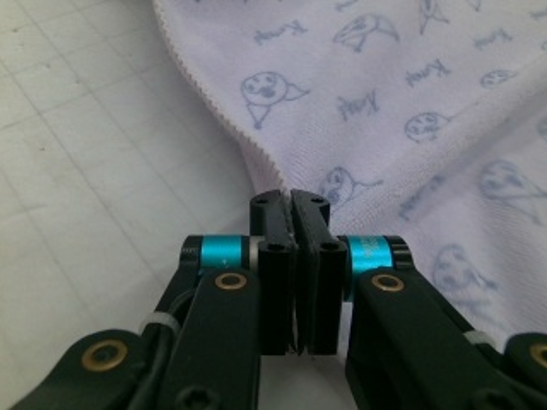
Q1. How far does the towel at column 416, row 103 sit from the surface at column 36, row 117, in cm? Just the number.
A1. 15.0

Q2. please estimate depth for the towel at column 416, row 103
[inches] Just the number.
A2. 6.4

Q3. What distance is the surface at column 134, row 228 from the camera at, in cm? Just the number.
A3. 11.2

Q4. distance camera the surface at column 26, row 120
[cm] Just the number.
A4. 12.3

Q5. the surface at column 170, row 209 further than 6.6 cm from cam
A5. yes

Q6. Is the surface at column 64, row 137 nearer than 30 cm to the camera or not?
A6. yes

